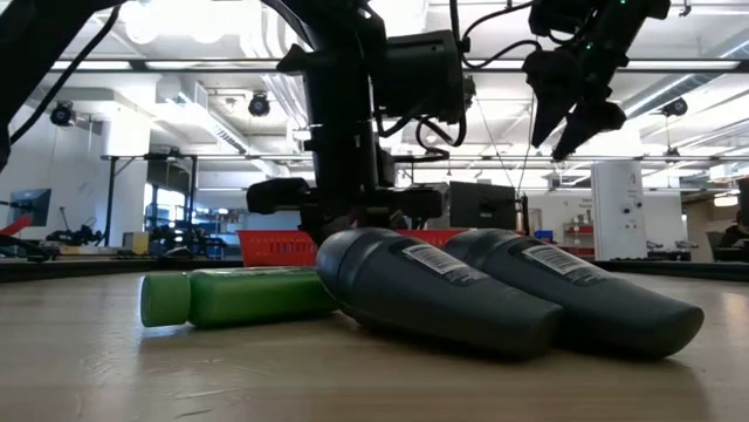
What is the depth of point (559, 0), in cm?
49.9
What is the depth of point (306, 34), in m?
0.349
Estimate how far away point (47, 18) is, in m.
0.366
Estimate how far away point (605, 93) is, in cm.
49.0
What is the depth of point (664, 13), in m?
0.464
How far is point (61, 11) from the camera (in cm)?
37.2
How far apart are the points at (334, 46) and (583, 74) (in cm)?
32.8
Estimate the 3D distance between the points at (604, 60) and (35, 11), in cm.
61.2
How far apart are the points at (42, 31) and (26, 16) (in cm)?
1.5
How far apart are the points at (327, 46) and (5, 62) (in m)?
0.306
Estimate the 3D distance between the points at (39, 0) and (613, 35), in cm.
61.7
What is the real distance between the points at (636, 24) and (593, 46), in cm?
5.3
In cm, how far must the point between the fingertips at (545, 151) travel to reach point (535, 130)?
4.1
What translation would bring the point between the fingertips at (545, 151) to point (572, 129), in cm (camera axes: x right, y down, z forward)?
4.3, -3.3, 1.3
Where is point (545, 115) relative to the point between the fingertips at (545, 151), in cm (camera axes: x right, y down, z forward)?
-1.6, -4.1, -3.5
